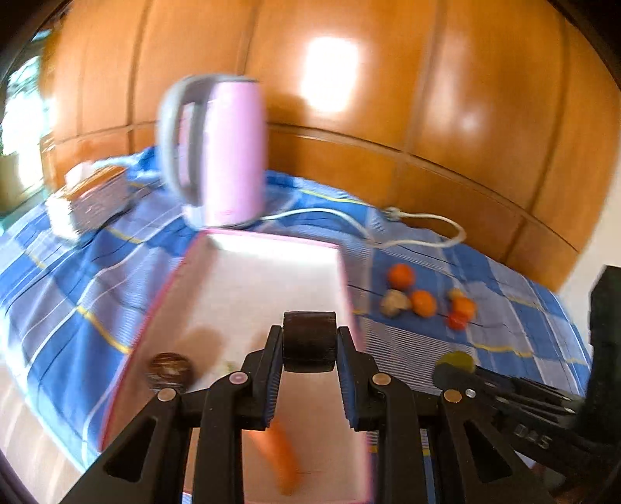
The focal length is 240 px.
Let me know the depth of the pink kettle located at (217,151). A rough figure will do.

Roughly 28 centimetres

Let me know the depth of the pink cutting board located at (268,280). A rough figure will do.

Roughly 29 centimetres

Let me know the depth of the spot at (291,137). A rough figure will do.

Roughly 46 centimetres

Let me know the depth of the carrot located at (281,460). A rough figure will do.

Roughly 12 centimetres

